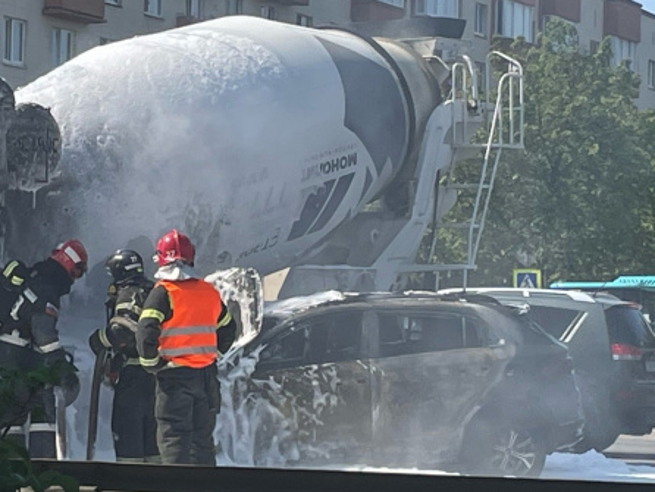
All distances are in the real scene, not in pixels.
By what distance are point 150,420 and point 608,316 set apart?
23.0 ft

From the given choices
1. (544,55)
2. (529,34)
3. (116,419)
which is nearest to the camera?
(116,419)

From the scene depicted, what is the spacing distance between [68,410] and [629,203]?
129 feet

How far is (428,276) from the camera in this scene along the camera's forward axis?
15.8 metres

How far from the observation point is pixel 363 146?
14.8m

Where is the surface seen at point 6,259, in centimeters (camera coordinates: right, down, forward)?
(-204, 8, 1201)

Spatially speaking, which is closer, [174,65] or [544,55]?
[174,65]

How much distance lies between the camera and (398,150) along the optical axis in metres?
15.3

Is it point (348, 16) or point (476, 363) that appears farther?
point (348, 16)

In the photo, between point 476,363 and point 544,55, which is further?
point 544,55

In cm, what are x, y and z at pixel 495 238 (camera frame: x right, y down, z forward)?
(232, -10, 2653)

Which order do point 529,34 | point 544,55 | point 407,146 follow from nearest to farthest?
point 407,146
point 544,55
point 529,34

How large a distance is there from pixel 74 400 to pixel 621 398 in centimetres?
660

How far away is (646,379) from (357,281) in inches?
146

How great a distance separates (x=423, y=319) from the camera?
43.1ft

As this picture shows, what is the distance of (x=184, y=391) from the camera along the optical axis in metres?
10.7

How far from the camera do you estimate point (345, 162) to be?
1446cm

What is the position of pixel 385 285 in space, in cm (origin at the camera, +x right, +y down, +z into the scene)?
(46, 32, 1528)

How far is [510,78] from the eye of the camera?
16.4 metres

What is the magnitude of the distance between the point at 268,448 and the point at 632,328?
247 inches

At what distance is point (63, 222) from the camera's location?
12.8 metres

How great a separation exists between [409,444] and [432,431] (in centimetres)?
19

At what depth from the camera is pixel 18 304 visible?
11401 mm
